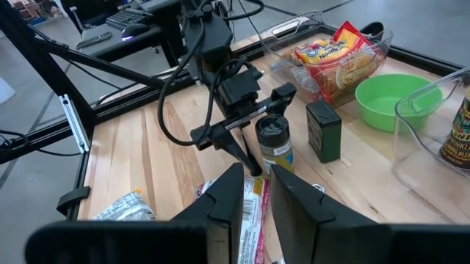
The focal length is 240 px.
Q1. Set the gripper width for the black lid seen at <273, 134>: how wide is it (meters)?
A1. 0.041 meters

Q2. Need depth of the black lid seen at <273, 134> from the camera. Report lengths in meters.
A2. 0.300 meters

